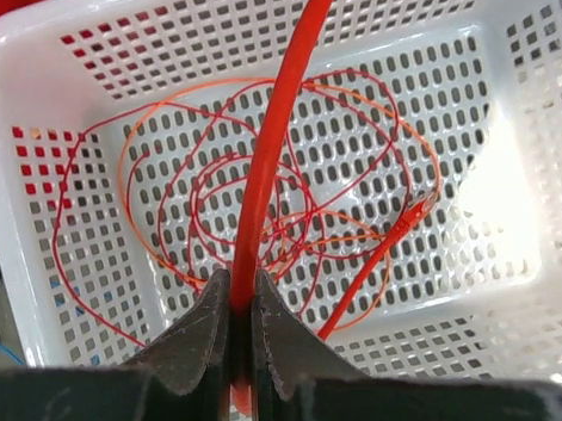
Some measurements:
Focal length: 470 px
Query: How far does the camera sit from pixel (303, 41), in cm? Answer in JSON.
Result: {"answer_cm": 11.7}
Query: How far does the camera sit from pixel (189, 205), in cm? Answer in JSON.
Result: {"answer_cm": 32.9}
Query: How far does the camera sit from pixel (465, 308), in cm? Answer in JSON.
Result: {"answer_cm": 33.1}
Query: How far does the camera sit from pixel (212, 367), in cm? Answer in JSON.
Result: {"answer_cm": 7.4}
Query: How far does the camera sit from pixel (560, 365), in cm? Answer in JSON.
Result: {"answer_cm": 26.3}
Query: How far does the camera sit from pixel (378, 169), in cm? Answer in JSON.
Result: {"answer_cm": 33.0}
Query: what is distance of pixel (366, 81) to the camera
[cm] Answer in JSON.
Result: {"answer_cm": 32.7}
